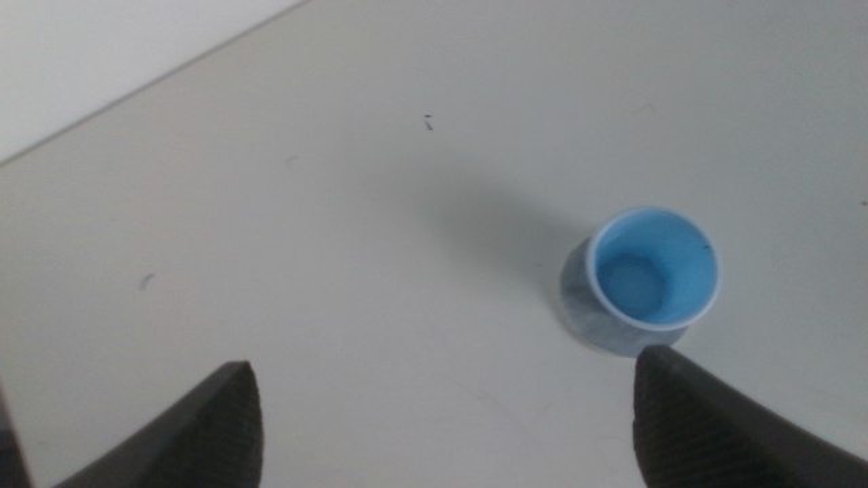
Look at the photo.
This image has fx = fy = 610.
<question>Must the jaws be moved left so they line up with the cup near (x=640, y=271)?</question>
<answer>no</answer>
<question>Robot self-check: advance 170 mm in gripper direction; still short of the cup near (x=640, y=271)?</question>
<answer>yes</answer>
